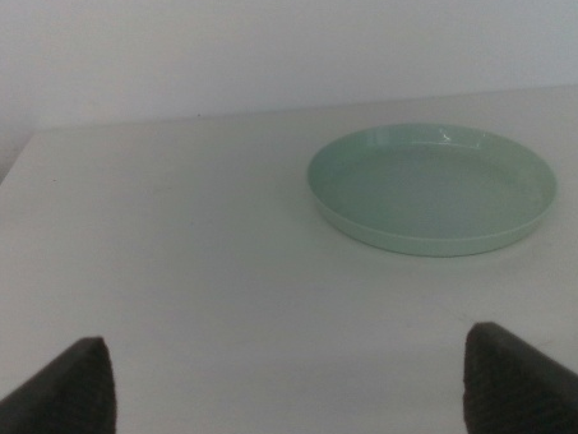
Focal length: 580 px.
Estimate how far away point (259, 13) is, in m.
0.577
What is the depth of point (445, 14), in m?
0.587
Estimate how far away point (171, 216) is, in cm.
46.2
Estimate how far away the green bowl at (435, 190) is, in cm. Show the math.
Actual size ≈ 18.3 cm
Edges: (311, 190), (555, 190)
Size in the image = 555 − 311 = 244 px
Distance = focal length × actual size ÷ size in the image = 580 × 18.3 ÷ 244 = 43.5 cm
